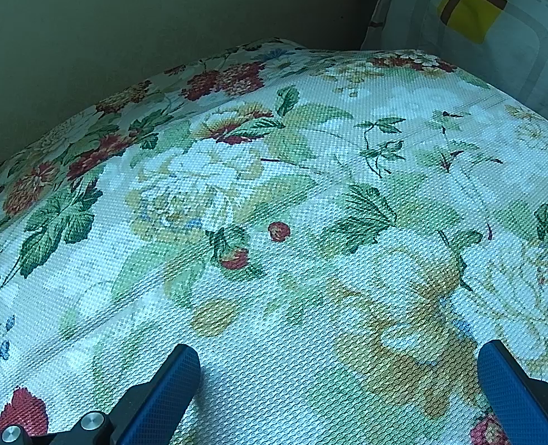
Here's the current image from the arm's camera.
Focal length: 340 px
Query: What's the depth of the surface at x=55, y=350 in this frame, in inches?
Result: 5.0 in.
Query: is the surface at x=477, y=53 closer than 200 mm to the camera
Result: nope
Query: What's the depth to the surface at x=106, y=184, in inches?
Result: I'd estimate 7.8 in.
